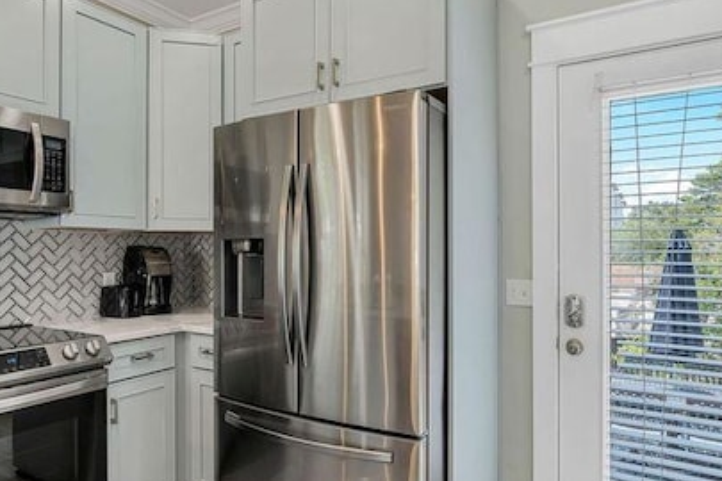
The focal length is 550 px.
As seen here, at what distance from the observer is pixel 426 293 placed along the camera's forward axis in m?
1.93

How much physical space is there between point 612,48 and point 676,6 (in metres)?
0.25

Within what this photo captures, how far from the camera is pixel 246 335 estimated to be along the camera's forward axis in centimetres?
225

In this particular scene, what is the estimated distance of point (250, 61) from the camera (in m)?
2.54

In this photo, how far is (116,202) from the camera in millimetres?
2785

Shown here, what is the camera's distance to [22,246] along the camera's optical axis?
2705 mm

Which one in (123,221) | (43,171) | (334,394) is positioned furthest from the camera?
(123,221)

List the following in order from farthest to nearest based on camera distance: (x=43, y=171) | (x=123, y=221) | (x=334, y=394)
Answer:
1. (x=123, y=221)
2. (x=43, y=171)
3. (x=334, y=394)

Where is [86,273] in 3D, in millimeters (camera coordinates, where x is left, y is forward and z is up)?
(1561, 3034, -188)

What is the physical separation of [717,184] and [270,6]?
1958 mm

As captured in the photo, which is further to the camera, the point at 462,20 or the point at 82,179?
the point at 82,179

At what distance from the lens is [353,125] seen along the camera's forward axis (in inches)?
79.2

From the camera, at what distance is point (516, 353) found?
2597 mm

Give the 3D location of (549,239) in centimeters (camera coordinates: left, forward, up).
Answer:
(-83, 252, 0)

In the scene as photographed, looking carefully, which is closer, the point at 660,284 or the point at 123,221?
the point at 660,284

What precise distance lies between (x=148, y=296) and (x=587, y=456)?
2410mm

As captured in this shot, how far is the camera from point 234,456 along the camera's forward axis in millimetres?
2283

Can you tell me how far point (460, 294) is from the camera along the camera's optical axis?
2124mm

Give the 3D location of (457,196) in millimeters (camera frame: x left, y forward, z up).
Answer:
(-351, 2099, 160)

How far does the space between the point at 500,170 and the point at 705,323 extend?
1024 millimetres

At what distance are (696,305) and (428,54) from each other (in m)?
1.41

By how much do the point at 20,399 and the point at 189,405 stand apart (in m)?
0.92
